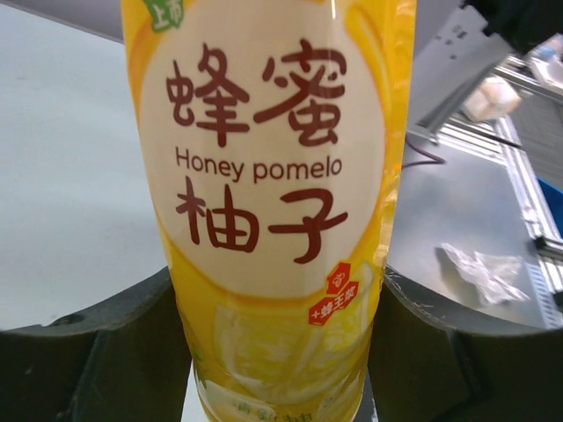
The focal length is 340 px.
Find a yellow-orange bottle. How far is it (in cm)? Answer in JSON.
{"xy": [273, 101], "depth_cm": 5.7}
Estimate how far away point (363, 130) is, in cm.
6.3
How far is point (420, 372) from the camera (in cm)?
7.5
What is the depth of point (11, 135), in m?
0.498
